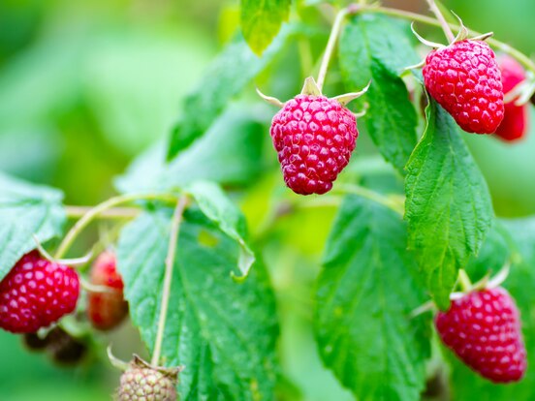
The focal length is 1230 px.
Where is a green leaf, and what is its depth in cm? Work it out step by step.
Position in the image: (444, 204)
Edges: (432, 100), (446, 307)
Size in pixels = √((446 - 432)² + (307 - 100)²) = 207 px
Physical size ≈ 4.7 cm
Depth = focal length · physical size / size in pixels = 1230 · 4.7 / 207 = 27.9 cm
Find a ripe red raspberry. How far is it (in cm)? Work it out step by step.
Position in the image: (313, 141)
Edges: (307, 194), (318, 96)
Size in pixels = √((318 - 307)² + (194 - 96)²) = 99 px
Physical size ≈ 2.1 cm
Depth = focal length · physical size / size in pixels = 1230 · 2.1 / 99 = 26.1 cm
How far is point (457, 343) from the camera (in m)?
0.31
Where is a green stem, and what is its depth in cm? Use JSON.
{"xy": [452, 27], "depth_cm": 29.1}
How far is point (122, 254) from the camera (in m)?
0.31
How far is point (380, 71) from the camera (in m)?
0.29
